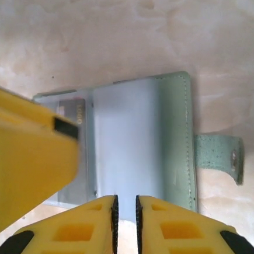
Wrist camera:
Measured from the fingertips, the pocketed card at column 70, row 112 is 0.120 m away.
